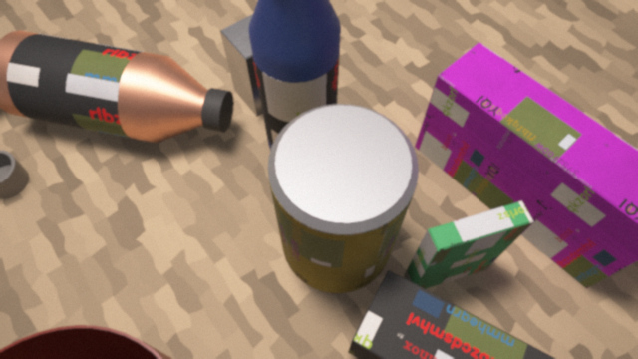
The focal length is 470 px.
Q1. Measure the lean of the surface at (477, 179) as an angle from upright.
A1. 0°

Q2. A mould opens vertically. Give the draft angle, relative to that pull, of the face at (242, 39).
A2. 90°

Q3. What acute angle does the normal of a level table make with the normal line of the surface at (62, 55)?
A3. 0°

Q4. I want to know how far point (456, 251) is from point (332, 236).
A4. 7.4 centimetres

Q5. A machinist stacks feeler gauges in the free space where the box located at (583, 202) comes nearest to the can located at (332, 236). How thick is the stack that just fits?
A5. 6.0 centimetres

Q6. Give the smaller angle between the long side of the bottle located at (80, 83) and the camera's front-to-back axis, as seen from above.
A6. 77°

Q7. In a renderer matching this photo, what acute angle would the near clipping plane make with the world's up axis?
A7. 62°

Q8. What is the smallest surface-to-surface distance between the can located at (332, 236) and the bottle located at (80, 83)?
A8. 7.2 centimetres

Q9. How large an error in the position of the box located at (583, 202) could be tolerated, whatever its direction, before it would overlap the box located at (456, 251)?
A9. 3.2 centimetres

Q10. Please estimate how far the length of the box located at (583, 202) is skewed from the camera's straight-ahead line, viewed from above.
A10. 43°

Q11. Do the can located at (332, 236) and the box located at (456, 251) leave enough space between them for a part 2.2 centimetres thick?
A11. No

